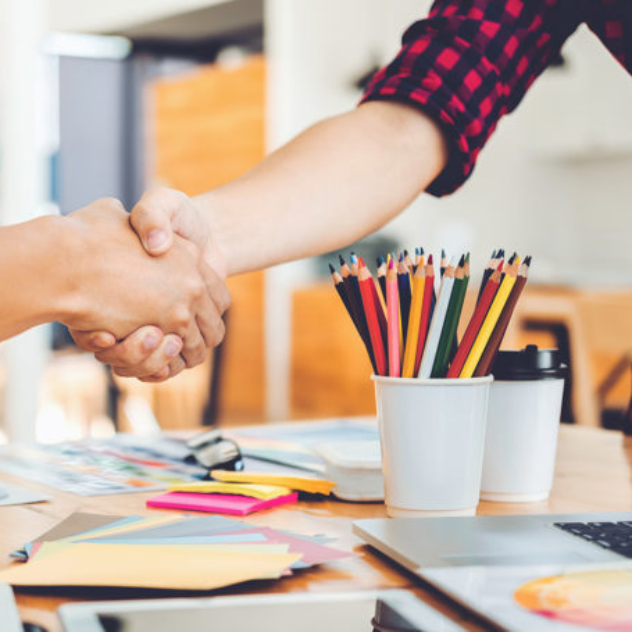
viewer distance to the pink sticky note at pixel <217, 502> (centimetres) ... 110
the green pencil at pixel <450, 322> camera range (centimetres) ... 107
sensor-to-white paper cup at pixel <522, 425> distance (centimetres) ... 114
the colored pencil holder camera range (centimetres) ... 107
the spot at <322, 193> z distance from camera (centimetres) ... 139
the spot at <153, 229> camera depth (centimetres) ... 135
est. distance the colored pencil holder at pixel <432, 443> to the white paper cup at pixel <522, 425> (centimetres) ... 10
